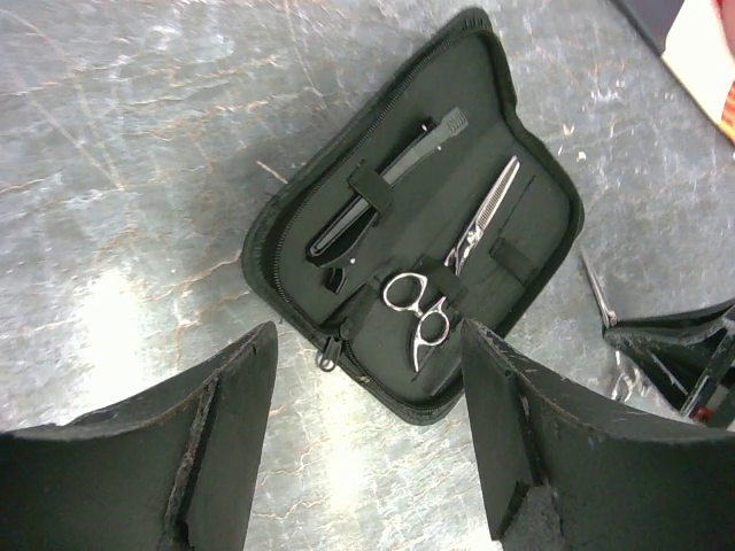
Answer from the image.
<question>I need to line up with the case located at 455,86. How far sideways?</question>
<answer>Right 0.053 m.</answer>
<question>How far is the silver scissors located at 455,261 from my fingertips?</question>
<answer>0.173 m.</answer>
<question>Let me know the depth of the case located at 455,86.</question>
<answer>0.280 m.</answer>
